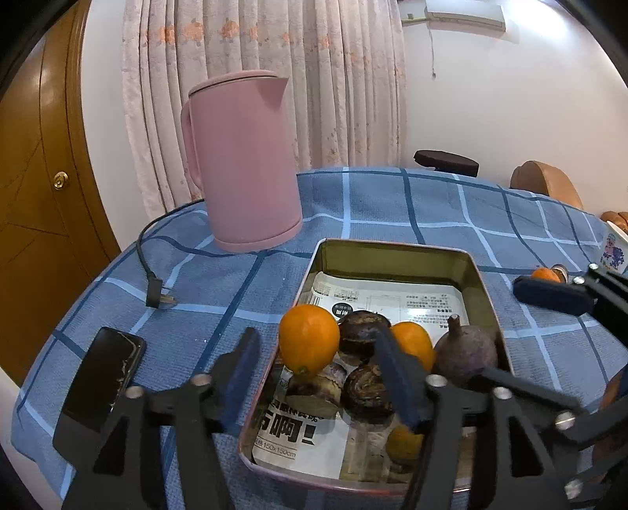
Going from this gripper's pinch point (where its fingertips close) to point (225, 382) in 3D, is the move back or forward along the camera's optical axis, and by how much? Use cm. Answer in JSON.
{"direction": "back", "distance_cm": 5.4}

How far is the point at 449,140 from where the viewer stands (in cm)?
199.4

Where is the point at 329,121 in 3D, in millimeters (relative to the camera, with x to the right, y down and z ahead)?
(74, -854, 1195)

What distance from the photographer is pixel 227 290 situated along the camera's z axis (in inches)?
9.69

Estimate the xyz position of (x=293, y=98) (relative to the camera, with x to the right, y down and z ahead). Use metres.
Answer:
(-0.118, -0.860, 0.979)

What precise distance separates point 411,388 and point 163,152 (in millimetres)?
908

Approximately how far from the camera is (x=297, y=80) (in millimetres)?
960

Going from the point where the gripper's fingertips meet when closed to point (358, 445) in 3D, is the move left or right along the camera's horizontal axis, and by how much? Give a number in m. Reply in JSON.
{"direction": "right", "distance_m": 0.026}

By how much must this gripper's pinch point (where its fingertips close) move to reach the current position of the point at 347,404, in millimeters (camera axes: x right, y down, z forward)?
(19, 49, 2)

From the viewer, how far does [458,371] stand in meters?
0.117

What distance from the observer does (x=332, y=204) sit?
388mm

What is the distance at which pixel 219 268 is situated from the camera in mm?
279

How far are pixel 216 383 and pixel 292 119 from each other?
125.4 cm

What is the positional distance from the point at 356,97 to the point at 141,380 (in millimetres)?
1846

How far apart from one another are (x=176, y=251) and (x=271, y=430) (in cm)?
27.3

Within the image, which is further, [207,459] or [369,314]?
[369,314]

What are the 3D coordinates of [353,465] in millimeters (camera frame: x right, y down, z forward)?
(22, 117, 109)

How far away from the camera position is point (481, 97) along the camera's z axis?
58.90 inches

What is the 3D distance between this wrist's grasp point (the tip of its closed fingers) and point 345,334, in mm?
39

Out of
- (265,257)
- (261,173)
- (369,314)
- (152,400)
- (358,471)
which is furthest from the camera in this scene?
(265,257)

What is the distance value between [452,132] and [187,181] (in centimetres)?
249.3

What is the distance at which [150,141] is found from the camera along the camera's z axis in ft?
1.861

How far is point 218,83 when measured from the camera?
0.186 m

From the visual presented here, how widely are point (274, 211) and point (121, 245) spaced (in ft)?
2.698

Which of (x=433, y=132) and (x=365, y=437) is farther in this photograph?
(x=433, y=132)

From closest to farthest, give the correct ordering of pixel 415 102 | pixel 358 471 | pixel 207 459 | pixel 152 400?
1. pixel 207 459
2. pixel 152 400
3. pixel 358 471
4. pixel 415 102

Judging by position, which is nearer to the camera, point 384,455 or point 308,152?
point 384,455
